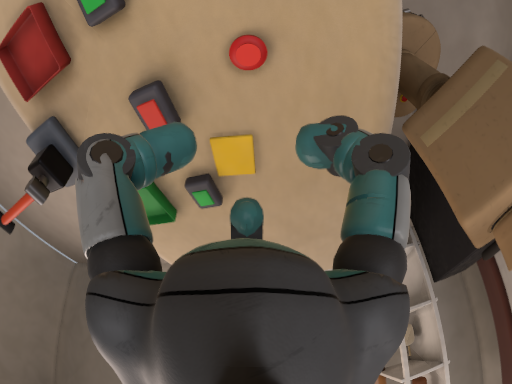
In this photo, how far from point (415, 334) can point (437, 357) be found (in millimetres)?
366

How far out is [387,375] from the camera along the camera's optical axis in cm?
97.0

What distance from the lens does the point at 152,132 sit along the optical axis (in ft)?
0.279

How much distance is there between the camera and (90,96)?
0.981 ft

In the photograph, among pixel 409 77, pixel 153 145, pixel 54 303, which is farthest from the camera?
pixel 54 303

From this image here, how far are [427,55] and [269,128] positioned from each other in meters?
0.815

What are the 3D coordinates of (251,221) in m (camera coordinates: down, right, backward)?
(0.019, -0.003, -0.140)

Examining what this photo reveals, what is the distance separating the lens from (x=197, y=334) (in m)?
0.026

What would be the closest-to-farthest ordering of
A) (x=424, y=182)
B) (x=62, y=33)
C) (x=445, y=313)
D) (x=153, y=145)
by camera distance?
(x=153, y=145) < (x=62, y=33) < (x=424, y=182) < (x=445, y=313)

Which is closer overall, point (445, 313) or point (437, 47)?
point (437, 47)

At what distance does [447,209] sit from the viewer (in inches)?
36.77

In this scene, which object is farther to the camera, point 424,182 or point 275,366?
point 424,182

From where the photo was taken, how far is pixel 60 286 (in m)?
2.554

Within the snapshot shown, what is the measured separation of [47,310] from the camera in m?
2.115

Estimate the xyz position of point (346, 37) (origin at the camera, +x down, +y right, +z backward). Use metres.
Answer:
(-0.227, 0.133, -0.254)

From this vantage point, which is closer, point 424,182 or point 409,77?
point 409,77

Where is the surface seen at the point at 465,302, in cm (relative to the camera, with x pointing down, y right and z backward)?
(118.8, 225.2, -142.2)

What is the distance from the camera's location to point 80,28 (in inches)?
7.95

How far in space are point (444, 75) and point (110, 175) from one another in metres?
0.780

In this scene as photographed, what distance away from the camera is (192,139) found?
98mm

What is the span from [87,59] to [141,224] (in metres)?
0.379

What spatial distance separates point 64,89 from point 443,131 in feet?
2.427

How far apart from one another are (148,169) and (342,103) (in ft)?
1.168
